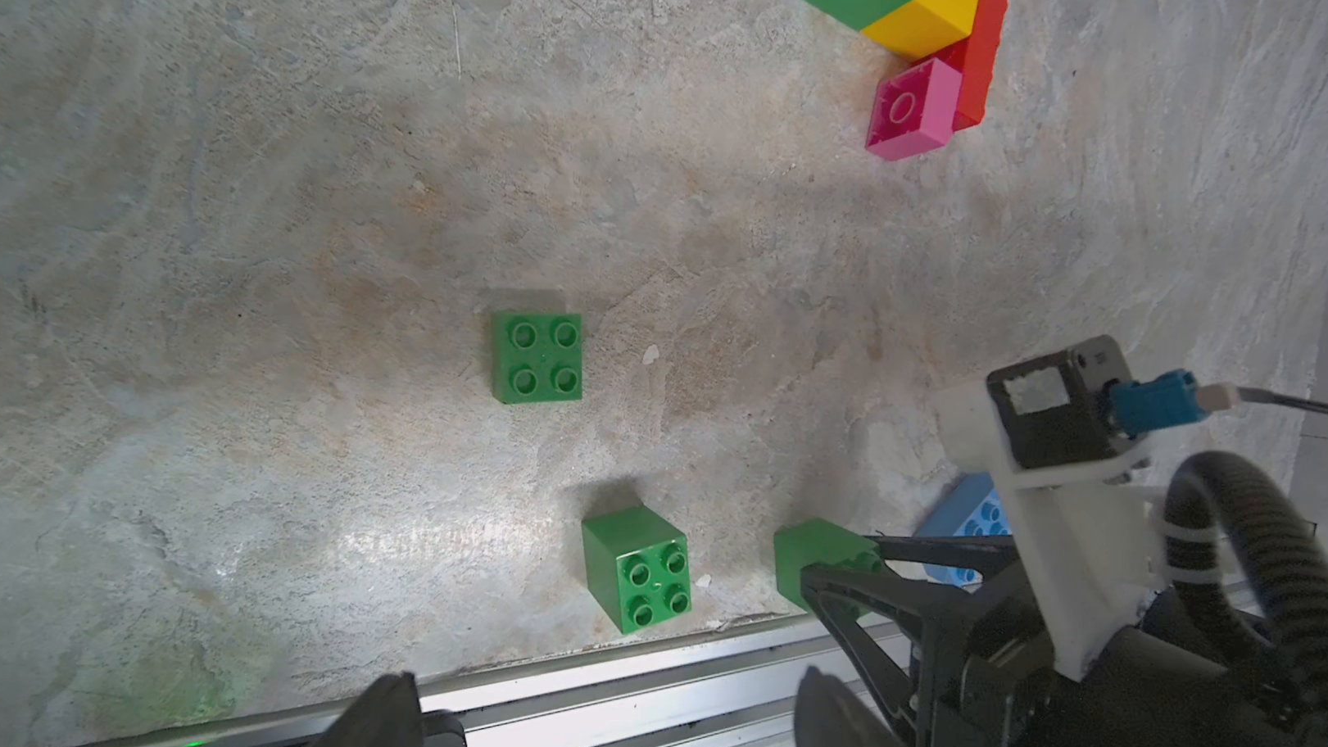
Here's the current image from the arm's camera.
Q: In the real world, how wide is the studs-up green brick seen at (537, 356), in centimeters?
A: 3.4 cm wide.
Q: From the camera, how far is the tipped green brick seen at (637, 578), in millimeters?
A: About 213 mm.
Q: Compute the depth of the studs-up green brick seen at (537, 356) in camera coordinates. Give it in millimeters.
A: Depth: 206 mm.
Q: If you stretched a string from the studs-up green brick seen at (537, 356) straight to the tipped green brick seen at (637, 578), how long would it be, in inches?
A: Just about 3.5 in.
